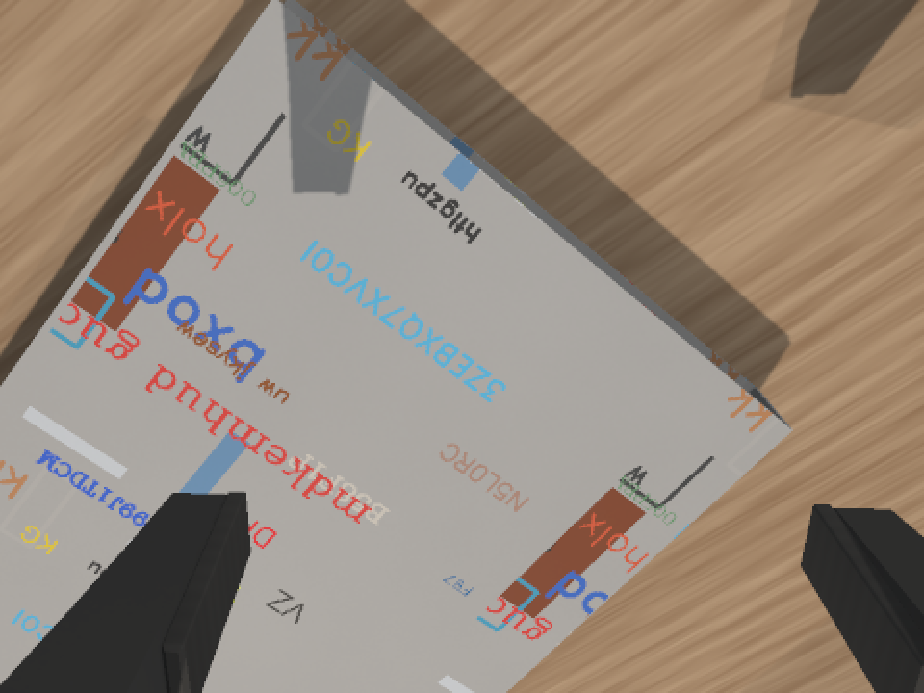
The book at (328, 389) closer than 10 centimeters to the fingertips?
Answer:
Yes
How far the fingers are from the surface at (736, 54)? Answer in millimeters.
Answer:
97 millimeters
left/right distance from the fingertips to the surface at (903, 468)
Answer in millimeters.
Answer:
Right 87 millimeters
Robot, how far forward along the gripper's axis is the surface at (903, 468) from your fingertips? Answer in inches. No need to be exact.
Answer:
3 inches
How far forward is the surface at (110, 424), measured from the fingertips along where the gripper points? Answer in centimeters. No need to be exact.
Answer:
5 centimeters
